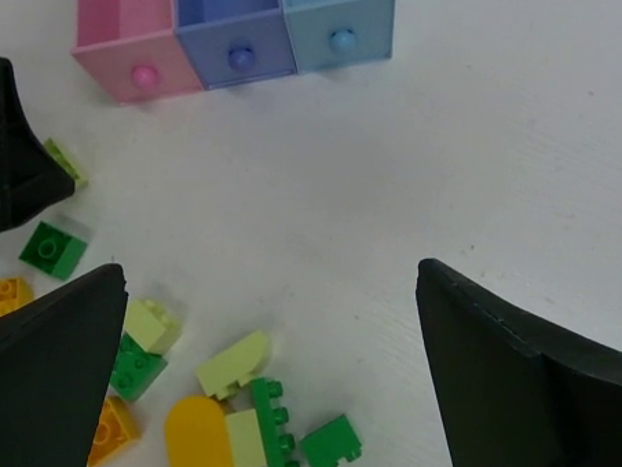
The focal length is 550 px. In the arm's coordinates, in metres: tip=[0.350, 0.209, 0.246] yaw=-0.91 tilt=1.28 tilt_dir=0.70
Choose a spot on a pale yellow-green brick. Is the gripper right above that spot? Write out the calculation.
Pale yellow-green brick: pixel (150, 325)
Where the gripper would land: (330, 366)
Gap right in the picture ≈ -0.110 m
Gap up in the picture ≈ 0.025 m
Picture right, in the arm's axes = (cos(yaw), sin(yaw)) = (cos(-0.91), sin(-0.91)) = (0.614, -0.790)
Picture up, in the arm's axes = (-sin(yaw), cos(yaw)) = (0.790, 0.614)
Move = gap right × picture right + gap up × picture up = -0.110 × (0.614, -0.790) + 0.025 × (0.790, 0.614) = (-0.048, 0.102) m
Target = tip + move = (0.350, 0.209) + (-0.048, 0.102) = (0.302, 0.311) m
Length of the move = √((-0.048)² + 0.102²) = 0.113 m
Lined up (within 0.02 m)? 0.113 ≥ 0.02, so no
